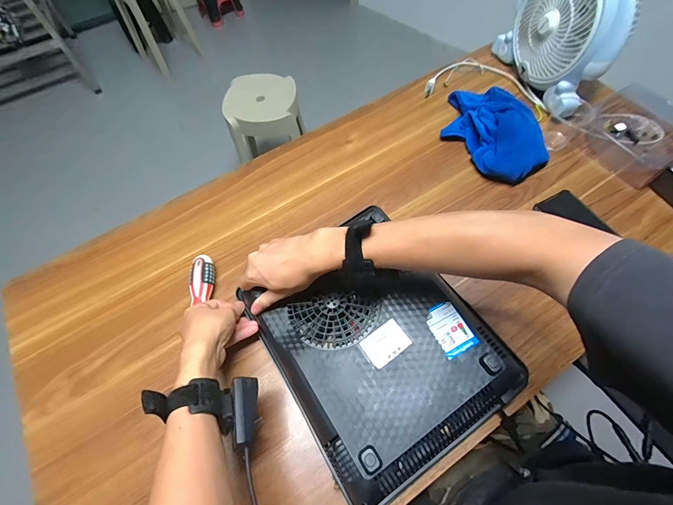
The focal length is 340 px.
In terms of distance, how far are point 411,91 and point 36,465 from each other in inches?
35.47

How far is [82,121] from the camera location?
2030 millimetres

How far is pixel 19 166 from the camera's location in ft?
6.509

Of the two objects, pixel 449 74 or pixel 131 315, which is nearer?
pixel 131 315

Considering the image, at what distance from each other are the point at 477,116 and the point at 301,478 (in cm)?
65.5

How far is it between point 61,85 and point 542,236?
2525 millimetres

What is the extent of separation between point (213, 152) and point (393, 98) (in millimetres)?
1826

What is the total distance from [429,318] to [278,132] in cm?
98.2

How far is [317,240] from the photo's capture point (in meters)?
0.399

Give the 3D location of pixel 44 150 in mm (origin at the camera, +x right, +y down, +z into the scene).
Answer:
(-1692, -593, 2002)

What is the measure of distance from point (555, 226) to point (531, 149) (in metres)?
0.335

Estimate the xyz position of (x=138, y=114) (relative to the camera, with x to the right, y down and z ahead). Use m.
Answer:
(-1.208, -0.848, 2.099)

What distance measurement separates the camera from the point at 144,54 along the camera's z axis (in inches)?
81.44

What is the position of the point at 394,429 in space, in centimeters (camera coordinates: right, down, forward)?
(6.7, 20.2, 38.5)

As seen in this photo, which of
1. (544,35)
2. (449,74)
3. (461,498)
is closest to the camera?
(461,498)

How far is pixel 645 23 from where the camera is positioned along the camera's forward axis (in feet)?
1.807

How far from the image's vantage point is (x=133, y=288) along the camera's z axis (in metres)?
0.553

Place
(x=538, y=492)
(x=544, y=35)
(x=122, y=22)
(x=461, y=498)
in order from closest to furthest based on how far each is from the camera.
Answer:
(x=538, y=492), (x=461, y=498), (x=544, y=35), (x=122, y=22)

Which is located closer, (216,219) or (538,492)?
(538,492)

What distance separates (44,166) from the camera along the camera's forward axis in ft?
6.642

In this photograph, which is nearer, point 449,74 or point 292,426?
point 292,426

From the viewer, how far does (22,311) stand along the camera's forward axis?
1.766 feet

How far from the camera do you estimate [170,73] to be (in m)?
2.029
